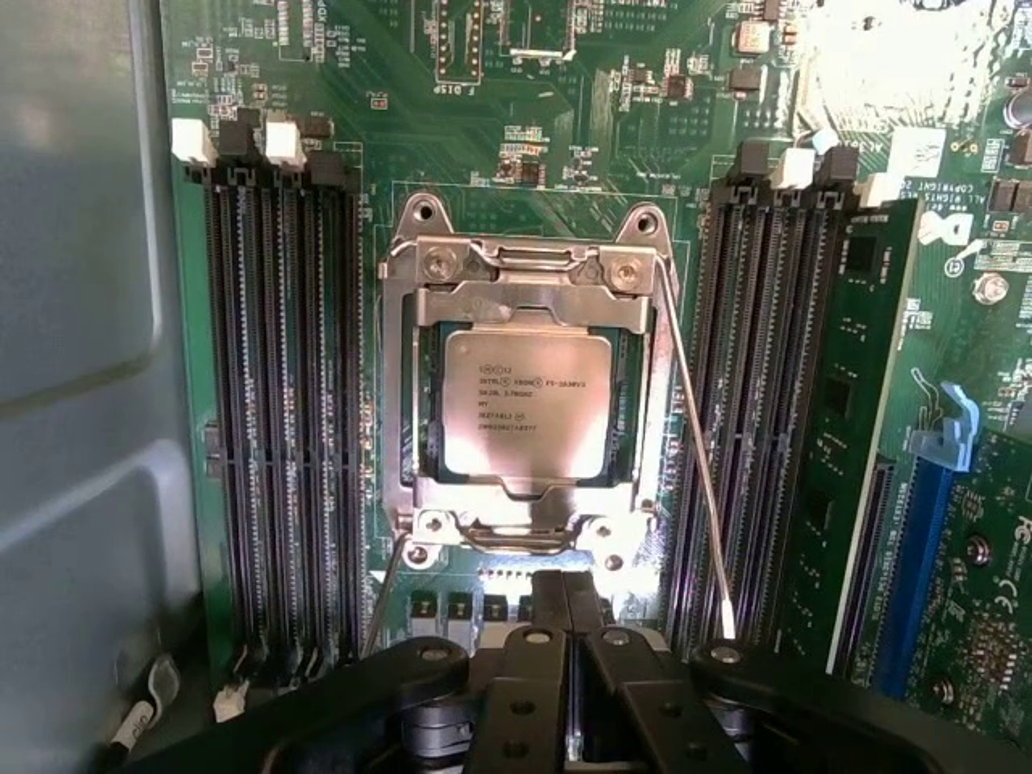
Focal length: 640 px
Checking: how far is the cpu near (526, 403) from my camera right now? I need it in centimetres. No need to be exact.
About 16 centimetres from the camera.

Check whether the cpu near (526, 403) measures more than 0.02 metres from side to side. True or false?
True.

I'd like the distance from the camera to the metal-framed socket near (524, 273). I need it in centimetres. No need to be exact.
It's roughly 16 centimetres from the lens.

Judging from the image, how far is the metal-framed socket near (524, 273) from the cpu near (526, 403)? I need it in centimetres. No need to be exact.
Straight line: 3 centimetres.

